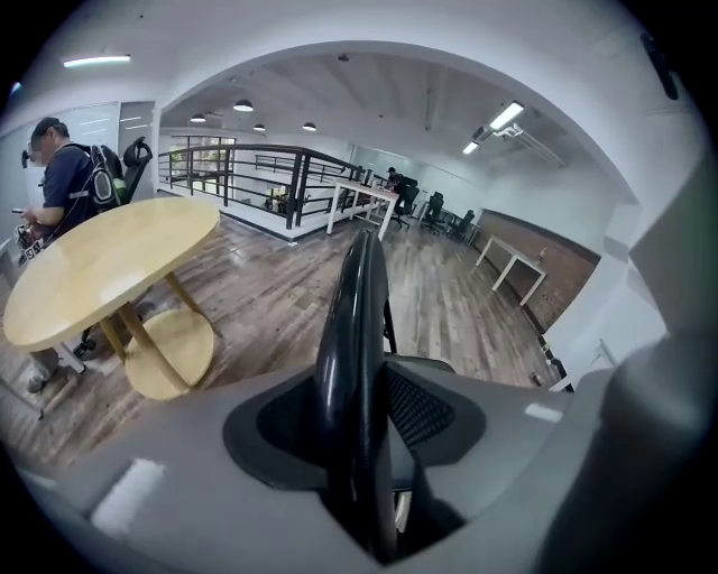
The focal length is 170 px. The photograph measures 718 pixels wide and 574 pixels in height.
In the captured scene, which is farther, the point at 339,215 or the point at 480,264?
the point at 480,264

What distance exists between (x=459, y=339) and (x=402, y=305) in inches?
22.69

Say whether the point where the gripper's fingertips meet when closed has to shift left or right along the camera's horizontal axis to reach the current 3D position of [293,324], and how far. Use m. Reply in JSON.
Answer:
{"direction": "left", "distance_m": 0.374}

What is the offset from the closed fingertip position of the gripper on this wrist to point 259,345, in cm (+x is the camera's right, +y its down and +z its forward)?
(-50.8, 28.9, 69.8)

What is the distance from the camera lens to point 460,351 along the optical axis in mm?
1138

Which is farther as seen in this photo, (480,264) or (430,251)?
(480,264)

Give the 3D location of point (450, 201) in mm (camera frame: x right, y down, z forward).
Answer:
(3184, -2663, 4779)

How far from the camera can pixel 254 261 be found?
4.509 feet

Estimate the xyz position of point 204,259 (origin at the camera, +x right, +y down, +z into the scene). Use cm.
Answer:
(-131.5, -20.2, 120.9)

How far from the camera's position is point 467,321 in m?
1.495

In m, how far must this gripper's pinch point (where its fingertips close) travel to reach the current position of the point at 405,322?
1.247

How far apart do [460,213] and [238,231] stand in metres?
5.996

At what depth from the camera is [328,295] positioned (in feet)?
4.210

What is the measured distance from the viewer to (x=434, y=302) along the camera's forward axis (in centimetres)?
161.4

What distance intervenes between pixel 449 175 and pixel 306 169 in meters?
5.075

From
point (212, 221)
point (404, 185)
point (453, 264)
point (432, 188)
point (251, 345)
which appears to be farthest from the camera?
point (432, 188)

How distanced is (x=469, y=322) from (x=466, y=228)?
456.5cm

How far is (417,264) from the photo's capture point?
2.309m

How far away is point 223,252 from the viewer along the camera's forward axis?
1.356 m

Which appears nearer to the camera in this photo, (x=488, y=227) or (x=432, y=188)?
(x=488, y=227)

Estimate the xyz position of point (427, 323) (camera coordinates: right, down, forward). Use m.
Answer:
(0.624, 0.344, 1.320)

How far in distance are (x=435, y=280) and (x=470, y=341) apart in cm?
94.5

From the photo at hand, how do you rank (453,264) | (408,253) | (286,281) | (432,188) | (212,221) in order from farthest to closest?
(432,188), (453,264), (408,253), (286,281), (212,221)

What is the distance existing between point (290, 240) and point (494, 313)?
2657 mm

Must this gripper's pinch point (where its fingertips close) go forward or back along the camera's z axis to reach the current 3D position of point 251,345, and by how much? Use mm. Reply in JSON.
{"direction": "forward", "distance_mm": 684}

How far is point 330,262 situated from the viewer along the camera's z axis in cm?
168.6

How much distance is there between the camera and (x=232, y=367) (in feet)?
2.197
